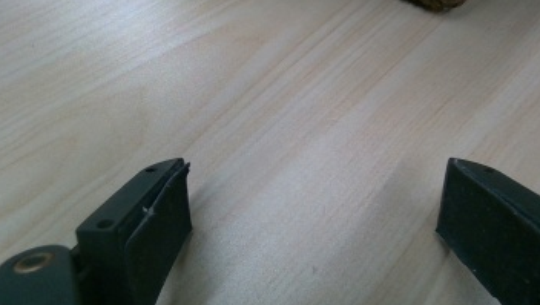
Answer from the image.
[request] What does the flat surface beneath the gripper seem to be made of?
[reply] It seems to be made of light-coloured wood or a wood-effect laminate.
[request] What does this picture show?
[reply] Two dark gripper fingers are held open over a pale wood-grain surface, with a small part of a brownish object visible at the top edge.
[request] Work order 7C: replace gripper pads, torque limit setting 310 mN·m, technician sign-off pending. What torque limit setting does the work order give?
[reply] 310 mN·m
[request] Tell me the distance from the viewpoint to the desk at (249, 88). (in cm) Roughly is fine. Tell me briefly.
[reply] The depth is 17 cm.
